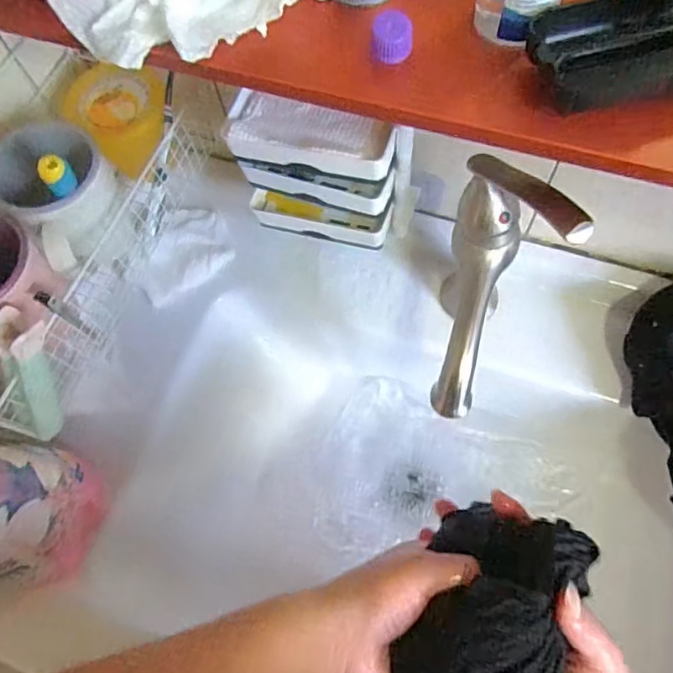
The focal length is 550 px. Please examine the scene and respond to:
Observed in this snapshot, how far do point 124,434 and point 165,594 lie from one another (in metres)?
0.154

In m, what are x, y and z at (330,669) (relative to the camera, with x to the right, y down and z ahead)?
(-0.003, 0.185, 0.323)

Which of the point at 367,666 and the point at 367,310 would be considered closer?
the point at 367,666

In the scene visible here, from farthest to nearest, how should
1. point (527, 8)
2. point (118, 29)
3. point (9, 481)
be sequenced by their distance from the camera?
point (9, 481) > point (118, 29) > point (527, 8)

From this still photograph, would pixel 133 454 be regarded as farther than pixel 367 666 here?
Yes

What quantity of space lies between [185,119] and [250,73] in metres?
0.207

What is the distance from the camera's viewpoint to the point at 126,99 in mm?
450

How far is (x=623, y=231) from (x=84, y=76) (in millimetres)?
488

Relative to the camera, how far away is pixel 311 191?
44.8cm

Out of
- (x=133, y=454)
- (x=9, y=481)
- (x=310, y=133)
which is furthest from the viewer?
(x=133, y=454)

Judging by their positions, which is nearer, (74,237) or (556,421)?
(74,237)

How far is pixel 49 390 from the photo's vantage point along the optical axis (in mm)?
407

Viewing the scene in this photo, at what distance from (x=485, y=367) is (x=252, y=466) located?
26.5 centimetres

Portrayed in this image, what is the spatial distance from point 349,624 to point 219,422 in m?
0.283

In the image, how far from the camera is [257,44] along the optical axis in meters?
0.280

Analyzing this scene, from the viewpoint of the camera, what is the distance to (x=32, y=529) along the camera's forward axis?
37.6 cm

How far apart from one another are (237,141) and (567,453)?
1.387 feet

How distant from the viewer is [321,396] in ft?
2.018

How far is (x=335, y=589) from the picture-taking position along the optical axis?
331 millimetres

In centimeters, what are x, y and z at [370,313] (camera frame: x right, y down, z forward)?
(3.5, -2.4, 55.0)

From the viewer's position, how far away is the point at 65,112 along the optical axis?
0.461 m

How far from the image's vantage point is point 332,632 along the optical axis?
1.066ft

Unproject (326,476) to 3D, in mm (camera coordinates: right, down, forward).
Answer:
(-10, 147, 600)
